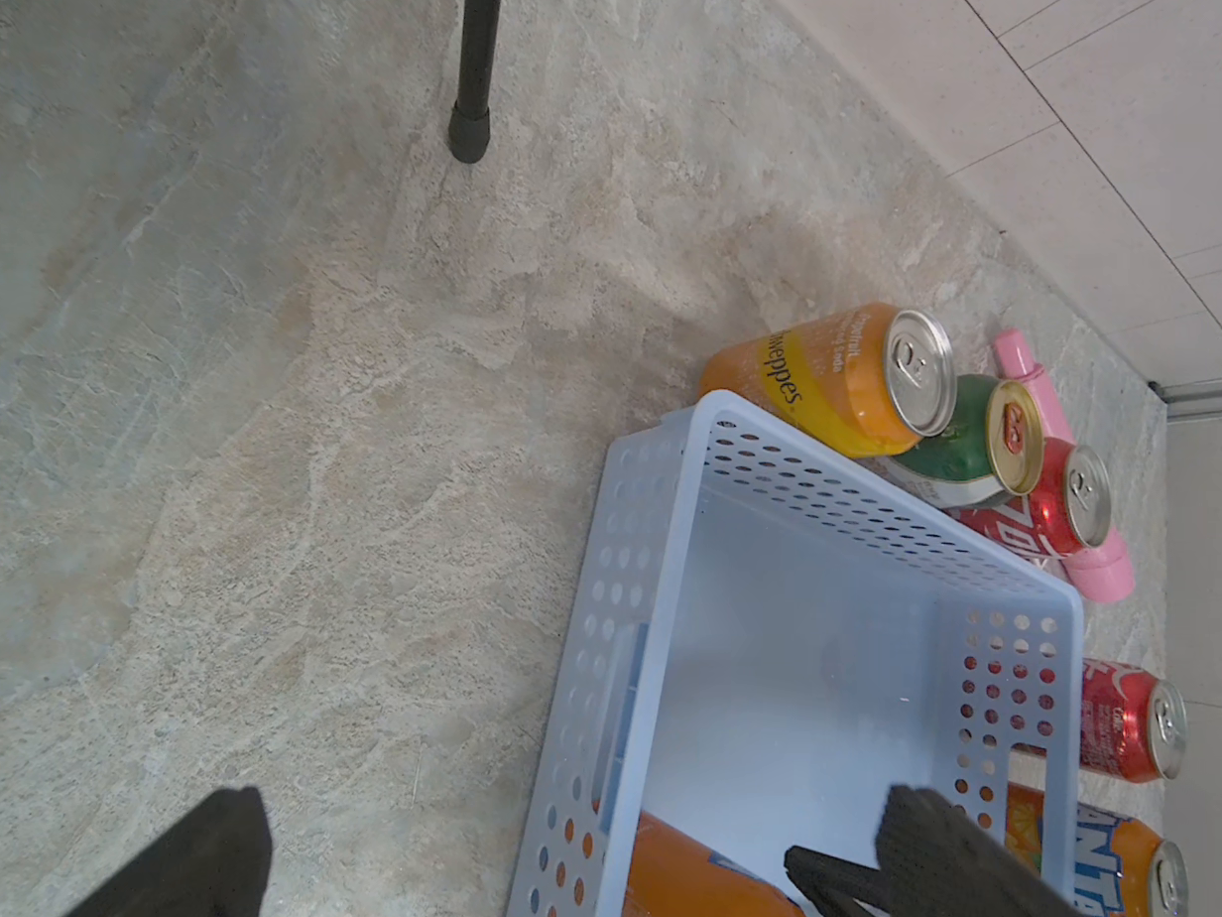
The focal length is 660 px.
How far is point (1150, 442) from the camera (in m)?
0.715
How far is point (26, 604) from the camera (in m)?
0.209
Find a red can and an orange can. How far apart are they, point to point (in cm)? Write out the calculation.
Red can: pixel (1130, 704), depth ≈ 38.6 cm
Orange can: pixel (852, 376), depth ≈ 28.1 cm
Difference in the image plane ≈ 26.7 cm
Depth difference = 38.6 - 28.1 = 10.5 cm
Straight-line distance = sqrt(difference in the image plane^2 + depth difference^2) = sqrt(26.7^2 + 10.5^2) = 28.7 cm
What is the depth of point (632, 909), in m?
0.240
